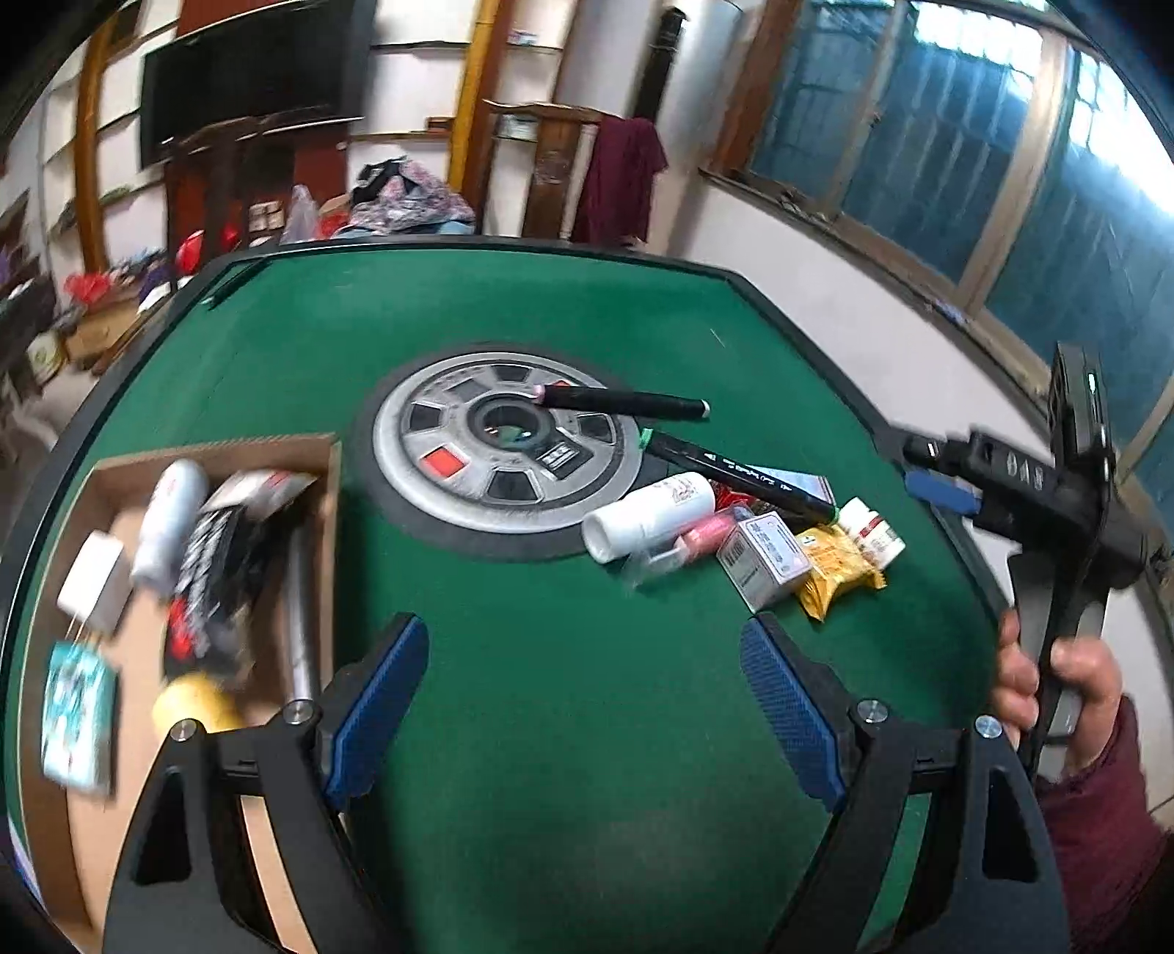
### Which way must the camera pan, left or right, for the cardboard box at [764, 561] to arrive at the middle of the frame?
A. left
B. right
B. right

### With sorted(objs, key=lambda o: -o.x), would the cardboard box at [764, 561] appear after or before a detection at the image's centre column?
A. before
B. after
A. before

